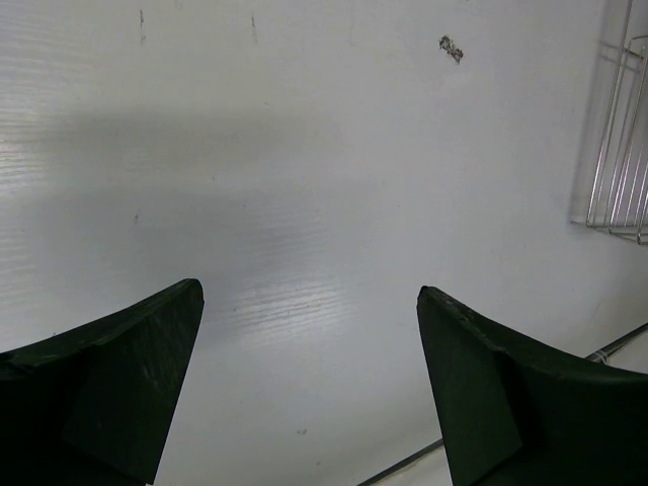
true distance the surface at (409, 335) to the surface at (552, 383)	12.4 inches
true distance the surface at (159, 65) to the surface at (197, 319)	5.9 inches
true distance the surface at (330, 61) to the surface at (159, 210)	5.9 inches
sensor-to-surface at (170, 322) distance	4.8 inches
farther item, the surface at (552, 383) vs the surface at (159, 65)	The surface at (159, 65)
